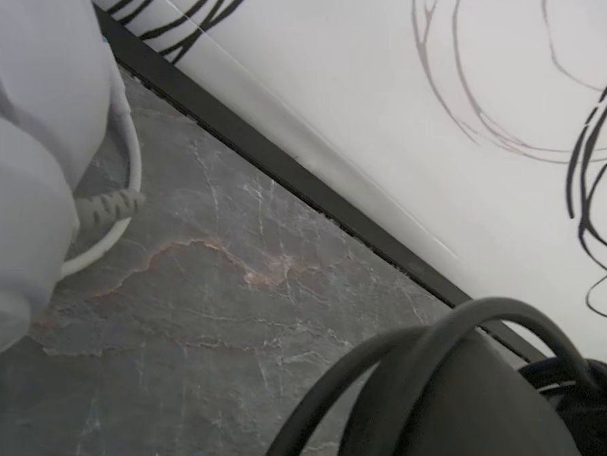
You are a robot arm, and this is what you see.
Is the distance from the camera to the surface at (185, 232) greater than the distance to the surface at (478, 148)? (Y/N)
N.

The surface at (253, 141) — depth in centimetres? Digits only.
28.6

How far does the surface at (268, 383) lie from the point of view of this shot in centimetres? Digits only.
21.7

